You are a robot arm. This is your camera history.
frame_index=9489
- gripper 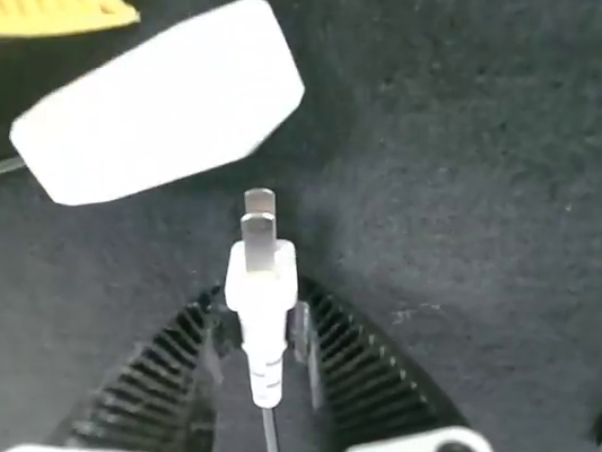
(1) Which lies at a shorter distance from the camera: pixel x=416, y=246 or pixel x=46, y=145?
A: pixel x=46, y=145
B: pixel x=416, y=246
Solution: A
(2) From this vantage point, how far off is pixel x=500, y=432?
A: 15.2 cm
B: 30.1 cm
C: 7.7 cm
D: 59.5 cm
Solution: A
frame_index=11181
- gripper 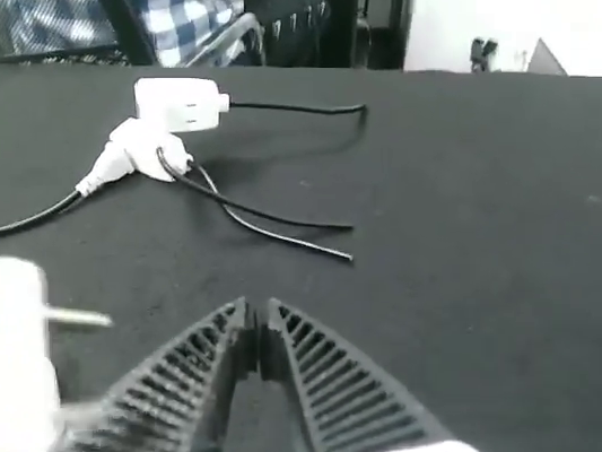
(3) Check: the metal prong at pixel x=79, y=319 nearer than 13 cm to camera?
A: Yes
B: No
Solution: B
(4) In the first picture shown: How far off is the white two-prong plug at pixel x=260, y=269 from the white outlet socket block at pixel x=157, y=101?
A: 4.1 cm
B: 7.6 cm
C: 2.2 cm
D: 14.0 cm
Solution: A
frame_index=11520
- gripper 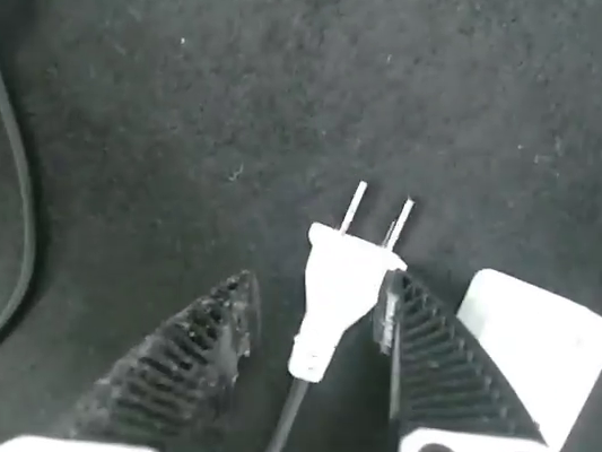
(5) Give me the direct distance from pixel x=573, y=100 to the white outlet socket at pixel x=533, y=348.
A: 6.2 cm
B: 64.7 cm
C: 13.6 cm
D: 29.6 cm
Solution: A
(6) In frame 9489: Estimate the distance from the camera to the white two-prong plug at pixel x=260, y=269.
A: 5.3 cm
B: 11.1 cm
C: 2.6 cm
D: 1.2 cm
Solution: B
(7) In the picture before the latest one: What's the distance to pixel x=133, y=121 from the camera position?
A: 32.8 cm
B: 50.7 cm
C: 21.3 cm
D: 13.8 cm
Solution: A
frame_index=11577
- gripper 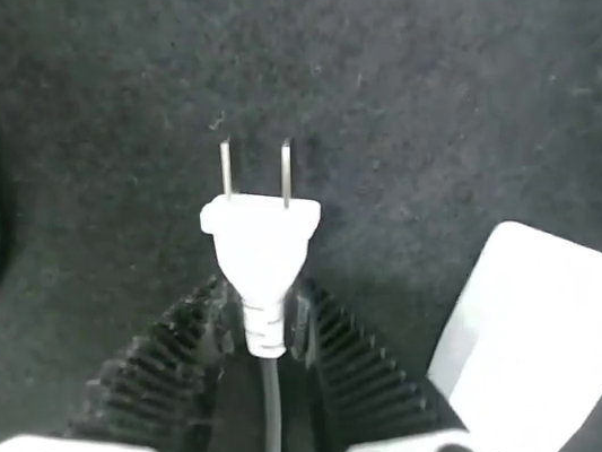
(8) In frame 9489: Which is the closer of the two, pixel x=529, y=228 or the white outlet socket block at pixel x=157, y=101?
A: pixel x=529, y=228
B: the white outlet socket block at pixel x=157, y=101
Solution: B
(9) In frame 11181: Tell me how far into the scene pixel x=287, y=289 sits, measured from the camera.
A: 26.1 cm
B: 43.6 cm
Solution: A
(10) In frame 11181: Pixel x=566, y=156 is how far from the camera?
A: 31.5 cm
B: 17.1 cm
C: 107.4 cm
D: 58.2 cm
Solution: A
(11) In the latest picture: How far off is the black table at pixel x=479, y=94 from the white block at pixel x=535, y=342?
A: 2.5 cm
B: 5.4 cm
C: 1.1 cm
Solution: B
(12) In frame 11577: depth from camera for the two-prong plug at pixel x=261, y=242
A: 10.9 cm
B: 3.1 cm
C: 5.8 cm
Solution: A
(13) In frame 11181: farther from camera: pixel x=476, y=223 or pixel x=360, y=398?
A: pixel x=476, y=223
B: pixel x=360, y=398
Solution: A
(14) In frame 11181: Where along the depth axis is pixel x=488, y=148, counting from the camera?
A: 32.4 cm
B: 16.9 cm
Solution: A
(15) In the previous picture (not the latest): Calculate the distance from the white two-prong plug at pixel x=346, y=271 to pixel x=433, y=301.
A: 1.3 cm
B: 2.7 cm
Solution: B
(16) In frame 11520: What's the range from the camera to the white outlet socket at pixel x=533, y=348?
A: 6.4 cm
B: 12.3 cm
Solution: B
